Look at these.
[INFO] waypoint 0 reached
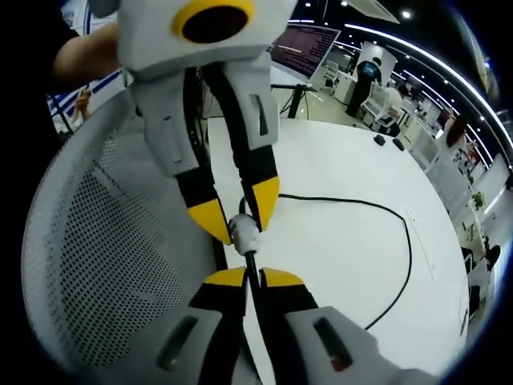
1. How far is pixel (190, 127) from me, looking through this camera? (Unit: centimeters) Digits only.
8
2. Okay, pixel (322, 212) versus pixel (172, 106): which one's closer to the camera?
pixel (172, 106)
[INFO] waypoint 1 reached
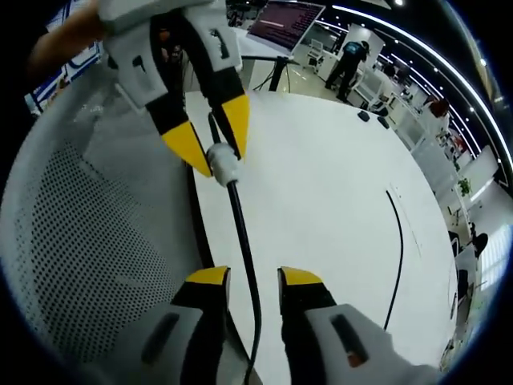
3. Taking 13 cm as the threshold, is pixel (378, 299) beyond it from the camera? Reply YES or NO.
YES.
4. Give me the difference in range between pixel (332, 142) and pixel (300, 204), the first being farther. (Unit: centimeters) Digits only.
14
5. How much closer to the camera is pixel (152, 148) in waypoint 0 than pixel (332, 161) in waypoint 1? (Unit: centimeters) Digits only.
32
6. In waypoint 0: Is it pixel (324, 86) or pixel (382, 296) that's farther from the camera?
pixel (324, 86)
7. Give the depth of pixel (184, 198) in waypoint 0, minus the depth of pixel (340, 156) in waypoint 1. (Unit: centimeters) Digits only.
-32
